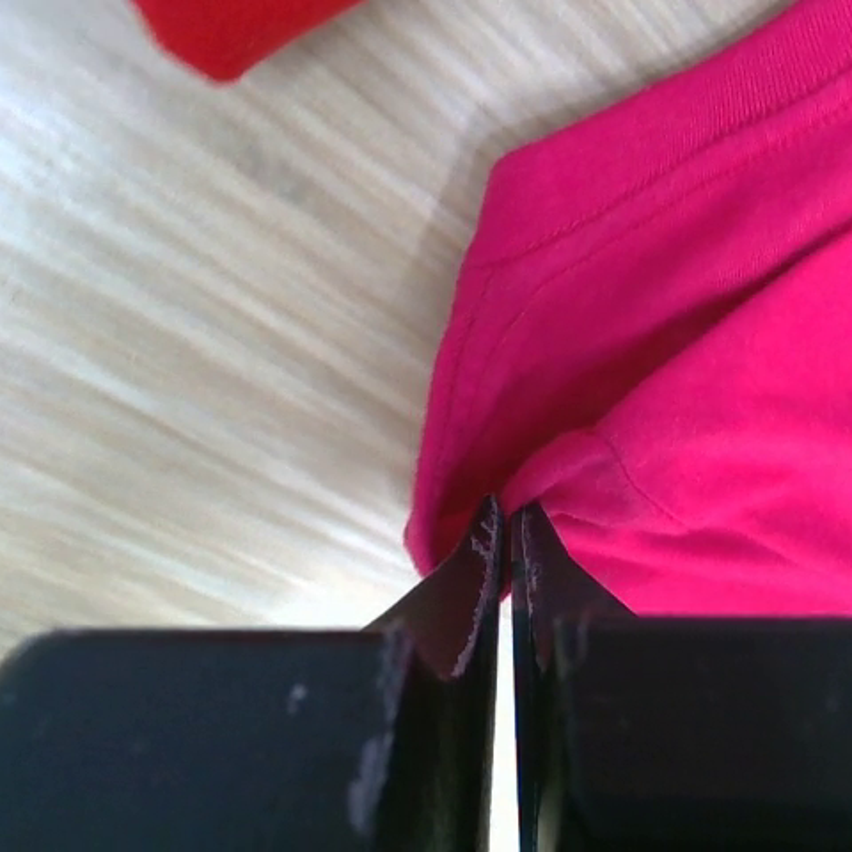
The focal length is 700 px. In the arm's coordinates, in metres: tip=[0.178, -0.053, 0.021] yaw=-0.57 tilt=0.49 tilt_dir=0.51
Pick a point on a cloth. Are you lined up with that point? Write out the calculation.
Cloth: pixel (219, 36)
Where the gripper would land: (502, 495)
Offset right in the image ≈ -0.042 m
Offset up in the image ≈ 0.088 m
Image right, in the arm's axes = (cos(yaw), sin(yaw)) = (cos(-0.57), sin(-0.57)) = (0.842, -0.540)
Image up, in the arm's axes = (-sin(yaw), cos(yaw)) = (0.540, 0.842)
Move = offset right × image right + offset up × image up = -0.042 × (0.842, -0.540) + 0.088 × (0.540, 0.842) = (0.012, 0.097) m
Goal = tip + move = (0.178, -0.053) + (0.012, 0.097) = (0.190, 0.044) m
Distance to move = √(0.012² + 0.097²) = 0.098 m
Lined up (within 0.02 m)? 0.098 ≥ 0.02, so no
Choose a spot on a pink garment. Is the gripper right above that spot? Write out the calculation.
Pink garment: pixel (771, 329)
Where the gripper would land: (502, 495)
Offset right in the image ≈ 0.059 m
Offset up in the image ≈ 0.036 m
Image right, in the arm's axes = (cos(yaw), sin(yaw)) = (cos(-0.57), sin(-0.57)) = (0.842, -0.540)
Image up, in the arm's axes = (-sin(yaw), cos(yaw)) = (0.540, 0.842)
Move = offset right × image right + offset up × image up = 0.059 × (0.842, -0.540) + 0.036 × (0.540, 0.842) = (0.069, -0.002) m
Goal = tip + move = (0.178, -0.053) + (0.069, -0.002) = (0.247, -0.055) m
Distance to move = √(0.069² + (-0.002)²) = 0.069 m
Lined up (within 0.02 m)? 0.069 ≥ 0.02, so no
